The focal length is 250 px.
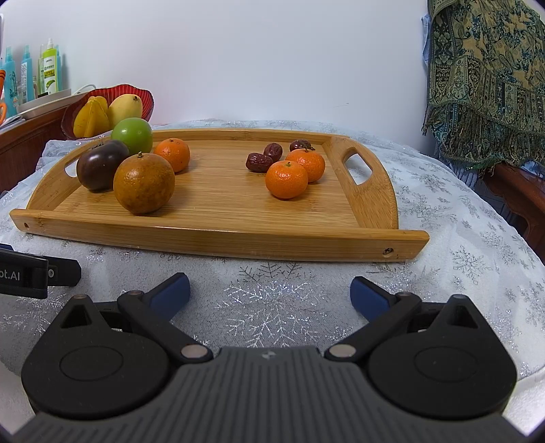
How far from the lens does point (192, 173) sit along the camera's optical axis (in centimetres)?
26.8

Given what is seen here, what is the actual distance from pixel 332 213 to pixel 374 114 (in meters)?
0.55

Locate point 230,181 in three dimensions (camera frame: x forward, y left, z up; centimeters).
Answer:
(25.2, 4.0, 3.6)

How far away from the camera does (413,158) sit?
43.8 centimetres

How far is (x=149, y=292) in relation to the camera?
0.310 feet

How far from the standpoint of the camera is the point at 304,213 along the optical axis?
209 millimetres

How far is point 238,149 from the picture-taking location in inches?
13.22

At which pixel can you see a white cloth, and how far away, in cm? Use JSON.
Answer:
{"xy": [459, 245], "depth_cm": 19.5}

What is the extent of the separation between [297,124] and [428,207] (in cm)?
36.4

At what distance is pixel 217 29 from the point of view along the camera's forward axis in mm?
516

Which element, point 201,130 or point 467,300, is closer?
point 467,300

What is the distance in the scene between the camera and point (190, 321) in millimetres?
132

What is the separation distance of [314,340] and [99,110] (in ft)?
1.58

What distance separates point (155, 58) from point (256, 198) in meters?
0.62

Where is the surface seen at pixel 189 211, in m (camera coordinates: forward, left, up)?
(0.205, 0.067, 0.005)

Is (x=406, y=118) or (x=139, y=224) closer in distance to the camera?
(x=139, y=224)

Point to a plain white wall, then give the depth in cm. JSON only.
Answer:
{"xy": [255, 61], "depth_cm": 56.5}

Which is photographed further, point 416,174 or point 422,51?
point 422,51

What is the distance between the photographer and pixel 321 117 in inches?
25.09
